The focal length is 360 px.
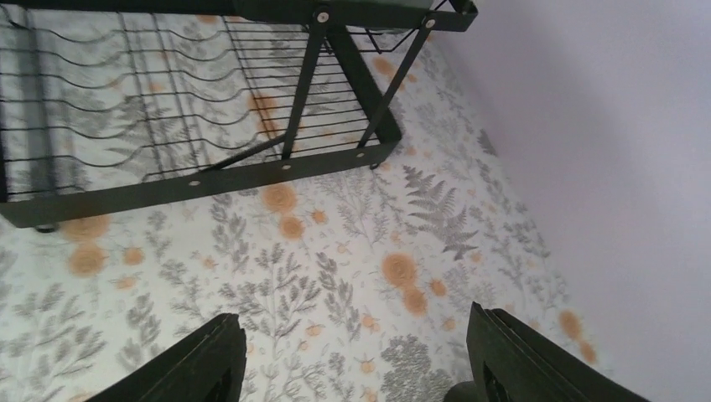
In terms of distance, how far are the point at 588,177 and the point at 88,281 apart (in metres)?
0.59

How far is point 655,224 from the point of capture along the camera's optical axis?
42.0 cm

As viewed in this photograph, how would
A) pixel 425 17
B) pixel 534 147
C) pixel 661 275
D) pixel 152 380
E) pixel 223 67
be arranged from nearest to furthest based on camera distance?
pixel 152 380 → pixel 425 17 → pixel 661 275 → pixel 223 67 → pixel 534 147

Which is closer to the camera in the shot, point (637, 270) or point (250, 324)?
point (250, 324)

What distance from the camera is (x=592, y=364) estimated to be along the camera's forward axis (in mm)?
479

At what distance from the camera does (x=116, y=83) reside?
43.5 cm

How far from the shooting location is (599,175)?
18.47 inches

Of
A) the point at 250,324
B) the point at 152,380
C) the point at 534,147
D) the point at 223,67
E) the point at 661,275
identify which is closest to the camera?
the point at 152,380

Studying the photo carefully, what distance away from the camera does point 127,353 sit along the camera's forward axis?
31.6 cm

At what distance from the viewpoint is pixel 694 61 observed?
369 mm

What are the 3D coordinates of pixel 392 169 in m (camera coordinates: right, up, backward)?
(0.051, 0.050, -0.520)

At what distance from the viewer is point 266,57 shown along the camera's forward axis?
0.54 meters

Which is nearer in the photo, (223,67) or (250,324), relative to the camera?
(250,324)

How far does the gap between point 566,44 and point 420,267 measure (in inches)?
14.21

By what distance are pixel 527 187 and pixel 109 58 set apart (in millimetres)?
616

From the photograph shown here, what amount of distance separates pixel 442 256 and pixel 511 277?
110 millimetres

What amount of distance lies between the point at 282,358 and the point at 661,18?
539 millimetres

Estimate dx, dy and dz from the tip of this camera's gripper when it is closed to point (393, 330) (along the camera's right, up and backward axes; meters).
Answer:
(0.040, -0.110, -0.314)

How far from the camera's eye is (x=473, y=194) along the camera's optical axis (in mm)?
552

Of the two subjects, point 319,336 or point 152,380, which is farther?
point 319,336

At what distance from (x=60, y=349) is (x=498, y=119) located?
635 mm

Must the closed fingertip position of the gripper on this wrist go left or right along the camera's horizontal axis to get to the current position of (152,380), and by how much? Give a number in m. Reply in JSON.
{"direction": "left", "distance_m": 0.037}

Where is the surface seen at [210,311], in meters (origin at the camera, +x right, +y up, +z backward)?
(-0.145, -0.106, -0.355)

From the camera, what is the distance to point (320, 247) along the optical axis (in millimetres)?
426

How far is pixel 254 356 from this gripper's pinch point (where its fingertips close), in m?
0.30

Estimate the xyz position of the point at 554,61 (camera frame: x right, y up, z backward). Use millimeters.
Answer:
(278, 201, -503)

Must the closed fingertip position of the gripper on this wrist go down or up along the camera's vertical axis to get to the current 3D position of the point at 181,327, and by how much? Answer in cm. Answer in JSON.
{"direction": "down", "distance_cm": 8.3}
